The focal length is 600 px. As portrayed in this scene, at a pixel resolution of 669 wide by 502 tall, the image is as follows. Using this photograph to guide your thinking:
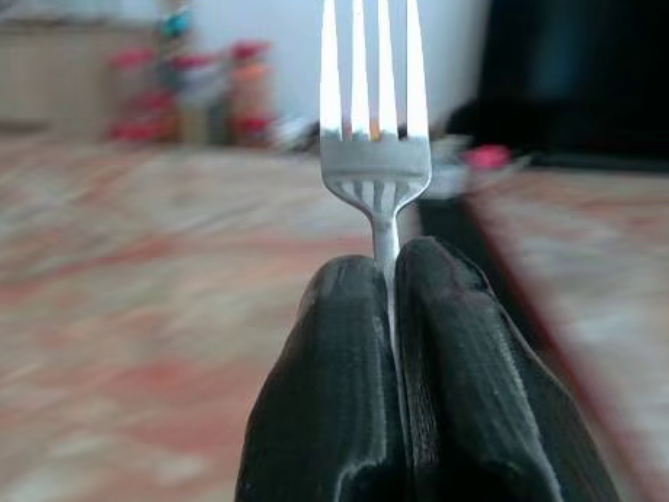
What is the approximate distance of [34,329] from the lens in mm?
414

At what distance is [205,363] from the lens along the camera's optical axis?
383mm

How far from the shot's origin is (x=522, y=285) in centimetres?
52.8

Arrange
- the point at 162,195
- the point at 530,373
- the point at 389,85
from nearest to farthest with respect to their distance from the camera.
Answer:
the point at 530,373 < the point at 389,85 < the point at 162,195

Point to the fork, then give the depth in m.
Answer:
(375, 159), 0.126 m

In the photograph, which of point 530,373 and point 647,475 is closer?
point 530,373

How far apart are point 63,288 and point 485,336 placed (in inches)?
18.46

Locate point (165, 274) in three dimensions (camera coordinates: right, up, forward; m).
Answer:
(-0.146, -0.020, 0.505)

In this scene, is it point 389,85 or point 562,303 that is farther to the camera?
point 562,303

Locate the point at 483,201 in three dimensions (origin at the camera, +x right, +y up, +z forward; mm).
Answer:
(200, 67, 787)

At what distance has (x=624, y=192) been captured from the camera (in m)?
0.840

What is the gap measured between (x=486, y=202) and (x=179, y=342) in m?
0.504

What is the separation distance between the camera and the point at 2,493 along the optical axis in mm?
277

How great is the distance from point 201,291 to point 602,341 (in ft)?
1.022

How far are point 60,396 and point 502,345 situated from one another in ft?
1.112

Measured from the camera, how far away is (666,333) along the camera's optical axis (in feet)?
1.453

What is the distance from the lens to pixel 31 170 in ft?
2.702

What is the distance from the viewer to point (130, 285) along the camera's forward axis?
0.482 metres
